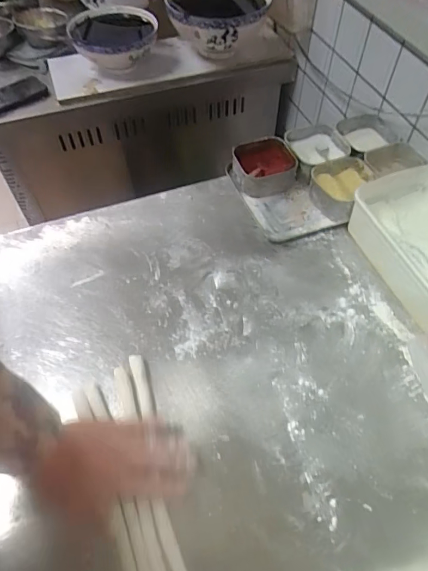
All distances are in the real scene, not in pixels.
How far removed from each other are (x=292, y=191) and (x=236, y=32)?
0.389 m

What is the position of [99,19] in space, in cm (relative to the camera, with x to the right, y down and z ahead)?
(-24.5, -57.0, 89.4)

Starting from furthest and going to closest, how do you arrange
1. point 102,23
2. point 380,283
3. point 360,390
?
point 102,23, point 380,283, point 360,390

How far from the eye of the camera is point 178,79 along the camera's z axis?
0.918 metres

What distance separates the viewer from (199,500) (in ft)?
1.578

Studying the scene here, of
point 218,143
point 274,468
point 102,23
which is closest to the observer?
point 274,468

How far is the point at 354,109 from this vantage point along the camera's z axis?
2.926 ft

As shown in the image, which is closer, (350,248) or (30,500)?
(30,500)

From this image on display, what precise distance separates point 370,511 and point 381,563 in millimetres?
49

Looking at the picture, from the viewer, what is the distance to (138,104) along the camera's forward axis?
3.043ft

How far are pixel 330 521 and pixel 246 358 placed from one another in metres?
0.219

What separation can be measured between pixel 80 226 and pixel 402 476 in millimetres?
604

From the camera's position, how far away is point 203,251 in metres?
0.686

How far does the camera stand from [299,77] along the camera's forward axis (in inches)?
39.53

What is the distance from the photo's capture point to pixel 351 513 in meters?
0.480

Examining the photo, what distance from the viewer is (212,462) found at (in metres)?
0.506

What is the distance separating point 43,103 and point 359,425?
85.0cm

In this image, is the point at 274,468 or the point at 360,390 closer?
the point at 274,468

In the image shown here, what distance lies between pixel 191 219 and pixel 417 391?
0.436m

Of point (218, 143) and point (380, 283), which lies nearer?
point (380, 283)

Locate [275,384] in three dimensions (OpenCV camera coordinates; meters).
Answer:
(0.084, 0.134, 0.564)

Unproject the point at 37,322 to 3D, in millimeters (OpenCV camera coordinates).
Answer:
(-263, 56, 622)

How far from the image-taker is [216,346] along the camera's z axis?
0.597m
